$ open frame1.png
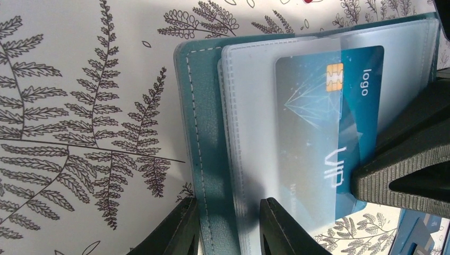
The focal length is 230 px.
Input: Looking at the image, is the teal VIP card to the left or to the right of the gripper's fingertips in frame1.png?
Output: Right.
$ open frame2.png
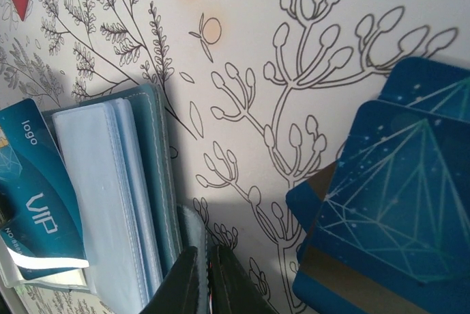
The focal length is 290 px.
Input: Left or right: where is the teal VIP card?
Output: Left.
